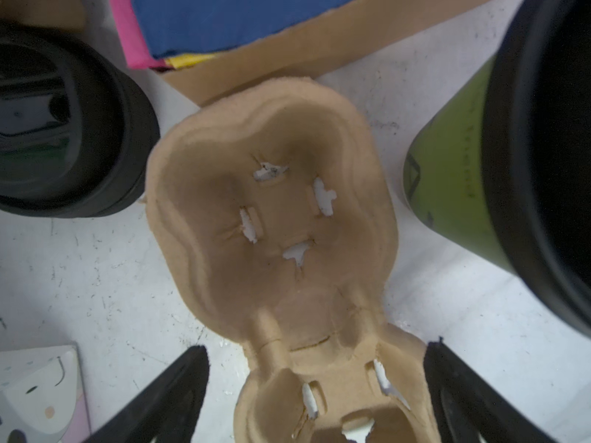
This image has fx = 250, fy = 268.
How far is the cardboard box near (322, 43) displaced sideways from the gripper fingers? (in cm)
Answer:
right 0.3 centimeters
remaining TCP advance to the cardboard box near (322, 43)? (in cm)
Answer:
about 7.6 centimeters
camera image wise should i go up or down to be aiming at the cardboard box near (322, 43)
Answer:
up
